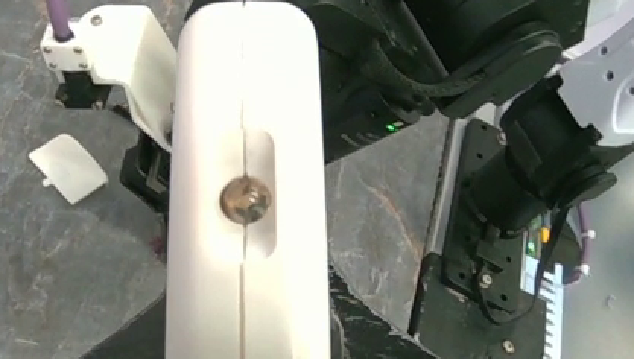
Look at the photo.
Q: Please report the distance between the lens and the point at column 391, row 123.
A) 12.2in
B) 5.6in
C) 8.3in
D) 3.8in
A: A)
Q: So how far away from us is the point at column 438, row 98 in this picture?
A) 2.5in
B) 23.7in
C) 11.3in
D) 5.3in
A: C)
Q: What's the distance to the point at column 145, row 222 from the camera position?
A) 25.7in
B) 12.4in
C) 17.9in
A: C)
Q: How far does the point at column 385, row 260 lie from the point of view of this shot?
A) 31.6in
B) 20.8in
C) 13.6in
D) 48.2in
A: B)
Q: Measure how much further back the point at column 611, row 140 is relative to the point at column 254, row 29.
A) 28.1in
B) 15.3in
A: B)
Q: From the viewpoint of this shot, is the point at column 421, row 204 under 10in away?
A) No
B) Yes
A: A)
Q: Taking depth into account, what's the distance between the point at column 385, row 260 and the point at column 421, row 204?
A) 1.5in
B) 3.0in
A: B)
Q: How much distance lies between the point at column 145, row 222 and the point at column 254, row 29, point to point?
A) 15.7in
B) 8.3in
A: A)
